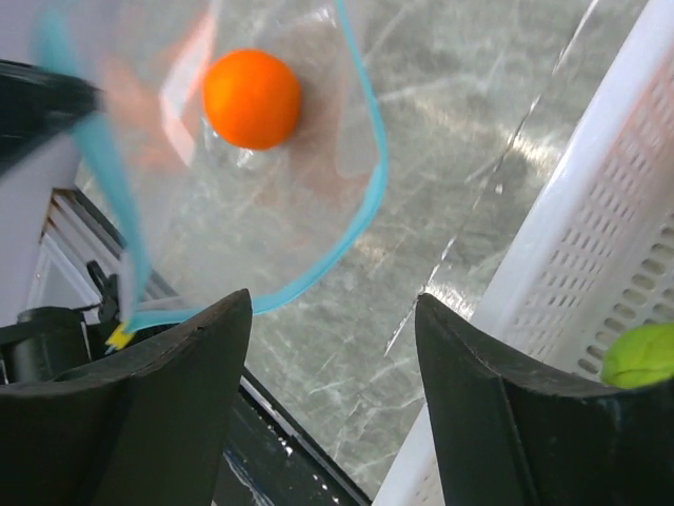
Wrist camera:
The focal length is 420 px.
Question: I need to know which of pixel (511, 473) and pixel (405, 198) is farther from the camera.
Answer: pixel (405, 198)

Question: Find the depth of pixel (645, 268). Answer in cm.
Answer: 22.3

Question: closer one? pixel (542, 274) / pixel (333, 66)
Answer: pixel (542, 274)

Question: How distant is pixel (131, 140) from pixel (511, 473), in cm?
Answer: 54.3

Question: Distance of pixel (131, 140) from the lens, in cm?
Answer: 49.6

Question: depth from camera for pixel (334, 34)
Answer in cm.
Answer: 33.6

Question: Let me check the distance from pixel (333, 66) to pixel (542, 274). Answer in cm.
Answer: 25.1

